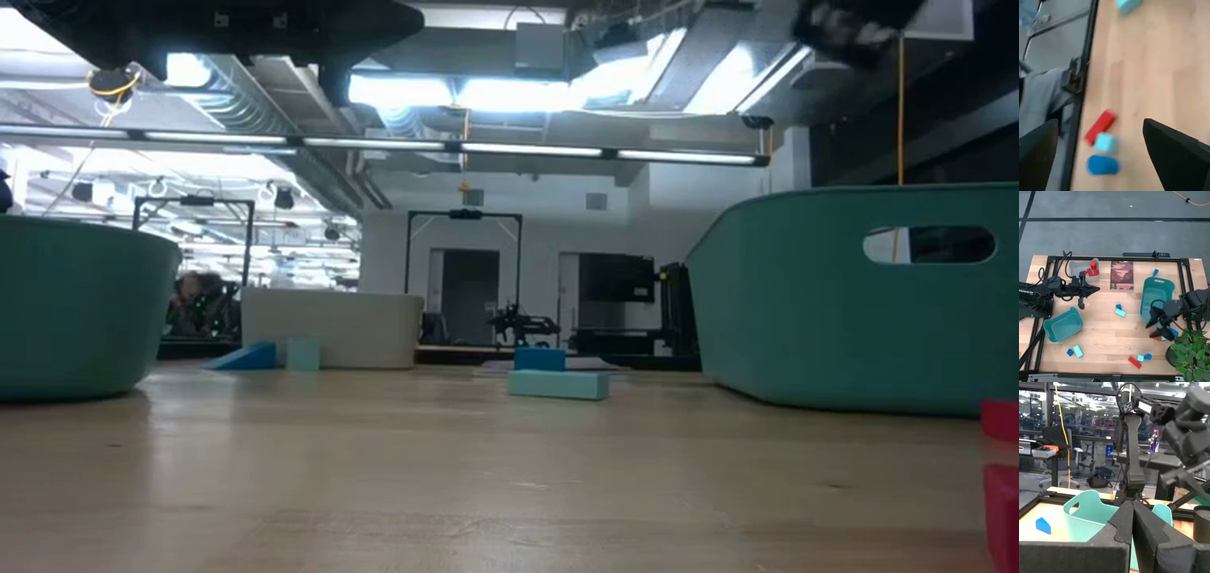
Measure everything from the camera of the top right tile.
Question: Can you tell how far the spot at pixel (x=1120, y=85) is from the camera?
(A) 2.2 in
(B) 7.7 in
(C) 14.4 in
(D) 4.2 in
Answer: C

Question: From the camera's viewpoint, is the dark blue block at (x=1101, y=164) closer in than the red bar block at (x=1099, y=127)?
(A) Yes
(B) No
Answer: A

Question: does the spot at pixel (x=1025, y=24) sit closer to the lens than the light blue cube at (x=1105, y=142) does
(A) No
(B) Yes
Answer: A

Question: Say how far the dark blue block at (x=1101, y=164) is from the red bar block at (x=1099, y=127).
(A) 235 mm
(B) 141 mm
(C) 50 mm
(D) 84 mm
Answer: D

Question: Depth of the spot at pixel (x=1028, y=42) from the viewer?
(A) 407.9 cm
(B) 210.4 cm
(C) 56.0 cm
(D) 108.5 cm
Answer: B

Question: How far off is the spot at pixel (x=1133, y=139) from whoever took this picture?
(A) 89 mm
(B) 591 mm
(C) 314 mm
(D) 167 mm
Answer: C

